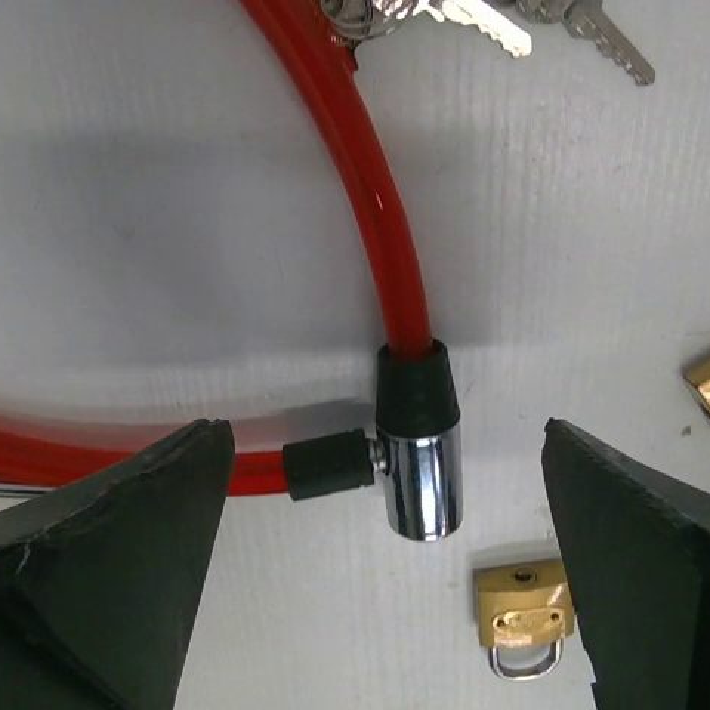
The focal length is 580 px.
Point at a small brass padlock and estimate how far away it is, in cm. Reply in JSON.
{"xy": [522, 599], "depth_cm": 20.8}
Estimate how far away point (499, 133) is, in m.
0.149
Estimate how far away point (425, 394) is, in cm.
15.8
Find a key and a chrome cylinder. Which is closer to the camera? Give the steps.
Key: pixel (496, 30), depth ≈ 13.7 cm
Chrome cylinder: pixel (423, 466), depth ≈ 16.5 cm
Compare the depths: 13.7 < 16.5
Answer: key
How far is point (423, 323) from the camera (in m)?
0.158
